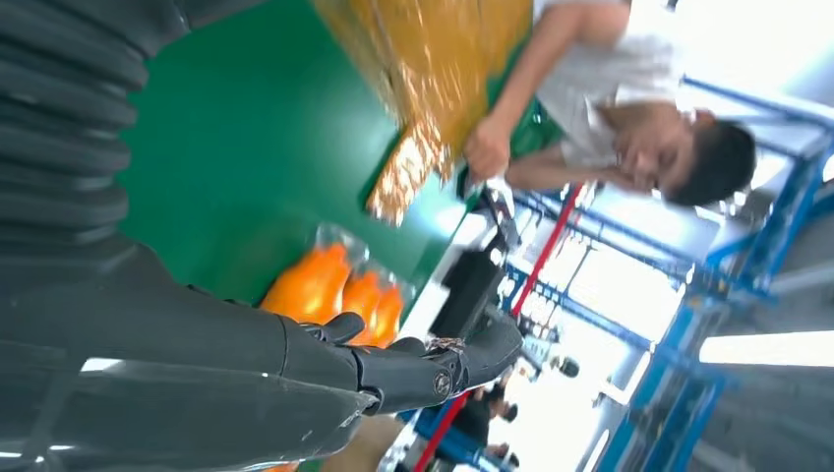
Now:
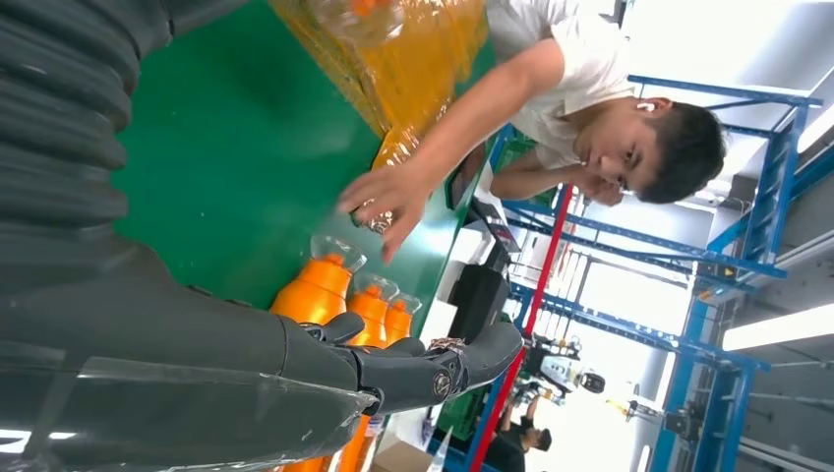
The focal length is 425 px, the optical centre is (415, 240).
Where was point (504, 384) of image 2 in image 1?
hidden
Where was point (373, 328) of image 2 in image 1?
[366, 317]
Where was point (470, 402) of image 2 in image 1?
hidden
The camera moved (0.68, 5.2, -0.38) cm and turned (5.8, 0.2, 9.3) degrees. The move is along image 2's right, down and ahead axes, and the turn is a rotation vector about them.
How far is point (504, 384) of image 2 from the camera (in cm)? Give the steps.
In image 1: hidden, so can't triangulate
Depth by eye: about 280.2 cm
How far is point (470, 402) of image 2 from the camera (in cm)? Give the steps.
In image 1: hidden, so can't triangulate
Depth by eye: about 292.6 cm
